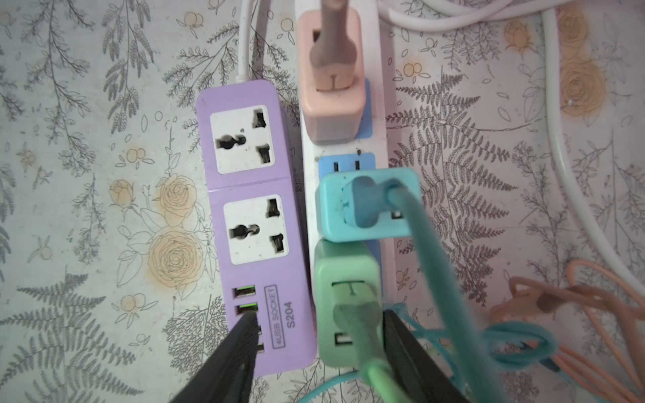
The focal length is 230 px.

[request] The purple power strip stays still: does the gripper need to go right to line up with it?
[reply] Nope.
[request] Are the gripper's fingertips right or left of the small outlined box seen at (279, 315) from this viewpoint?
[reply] right
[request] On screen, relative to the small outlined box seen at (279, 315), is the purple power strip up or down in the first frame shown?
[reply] up
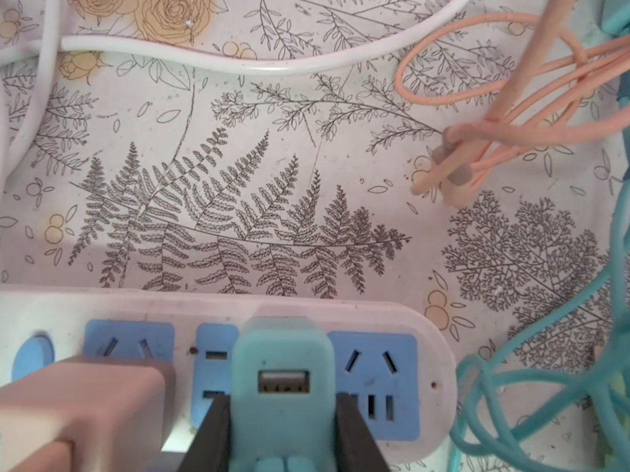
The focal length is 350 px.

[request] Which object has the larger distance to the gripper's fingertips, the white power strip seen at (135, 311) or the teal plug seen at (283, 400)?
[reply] white power strip
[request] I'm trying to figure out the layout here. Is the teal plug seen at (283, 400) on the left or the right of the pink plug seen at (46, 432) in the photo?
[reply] right
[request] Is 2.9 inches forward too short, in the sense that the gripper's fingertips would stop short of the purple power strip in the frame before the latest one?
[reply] Nope.
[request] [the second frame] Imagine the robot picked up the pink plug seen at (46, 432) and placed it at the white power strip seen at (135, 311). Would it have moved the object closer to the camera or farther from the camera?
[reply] farther
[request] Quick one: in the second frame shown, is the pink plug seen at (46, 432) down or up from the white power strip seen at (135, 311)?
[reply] down
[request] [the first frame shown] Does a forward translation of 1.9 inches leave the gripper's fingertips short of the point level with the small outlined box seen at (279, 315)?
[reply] Nope.
